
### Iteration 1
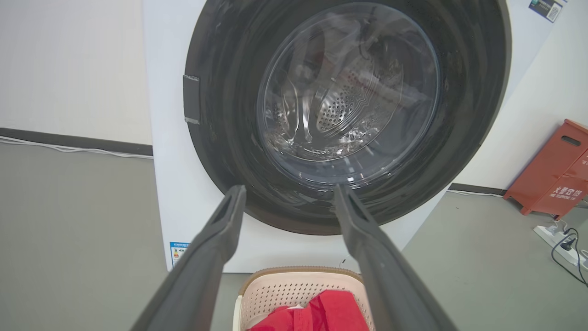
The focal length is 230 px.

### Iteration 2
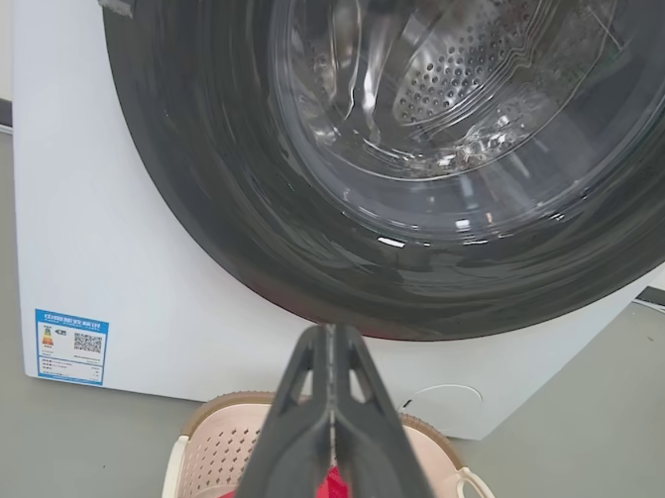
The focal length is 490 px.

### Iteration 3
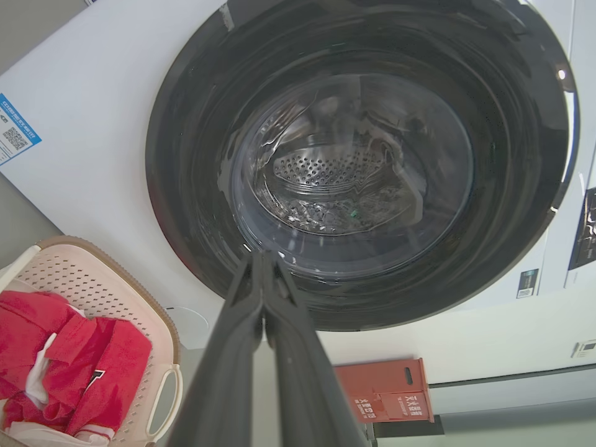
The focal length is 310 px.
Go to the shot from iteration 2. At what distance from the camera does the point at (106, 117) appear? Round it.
~13 inches
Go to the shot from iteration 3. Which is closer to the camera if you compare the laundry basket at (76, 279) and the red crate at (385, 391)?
the laundry basket
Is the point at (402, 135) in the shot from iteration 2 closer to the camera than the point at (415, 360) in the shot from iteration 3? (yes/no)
yes
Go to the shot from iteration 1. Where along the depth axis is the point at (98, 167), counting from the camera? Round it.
~31 inches
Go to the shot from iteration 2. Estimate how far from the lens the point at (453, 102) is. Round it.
~15 inches
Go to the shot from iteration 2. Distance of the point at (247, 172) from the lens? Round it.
~14 inches
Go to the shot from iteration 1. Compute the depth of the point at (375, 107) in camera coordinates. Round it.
~15 inches
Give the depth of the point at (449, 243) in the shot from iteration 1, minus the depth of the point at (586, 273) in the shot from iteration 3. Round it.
12 inches
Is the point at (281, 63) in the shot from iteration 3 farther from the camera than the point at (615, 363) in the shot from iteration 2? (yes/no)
no
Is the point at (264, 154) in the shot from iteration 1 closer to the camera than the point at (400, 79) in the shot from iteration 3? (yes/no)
no
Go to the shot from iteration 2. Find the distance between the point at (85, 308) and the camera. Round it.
~17 inches
